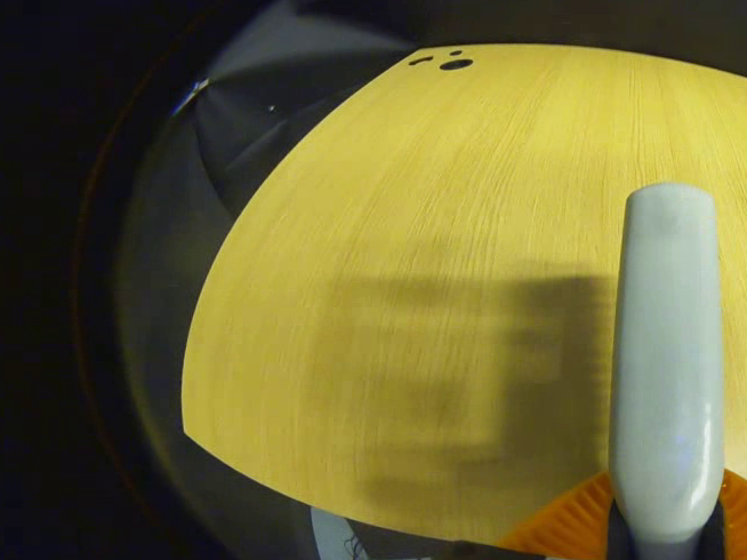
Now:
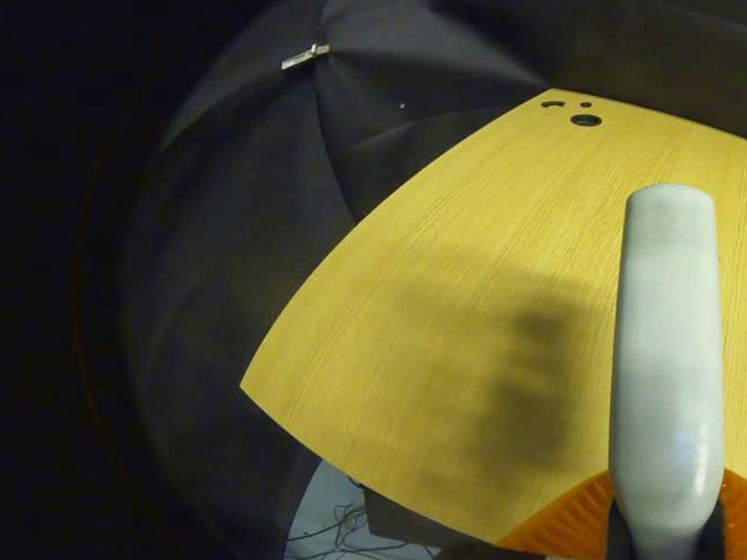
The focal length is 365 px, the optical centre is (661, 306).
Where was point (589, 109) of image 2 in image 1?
[459, 55]
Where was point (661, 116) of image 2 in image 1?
[534, 48]
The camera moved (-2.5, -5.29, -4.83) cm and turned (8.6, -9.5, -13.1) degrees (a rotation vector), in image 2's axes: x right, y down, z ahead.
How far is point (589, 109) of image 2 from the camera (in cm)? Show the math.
In image 1: (459, 55)
Lens distortion: too large to triangulate
Depth: about 52.8 cm
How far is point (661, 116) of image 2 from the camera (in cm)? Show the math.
In image 1: (534, 48)
Lens distortion: too large to triangulate
Depth: about 57.2 cm
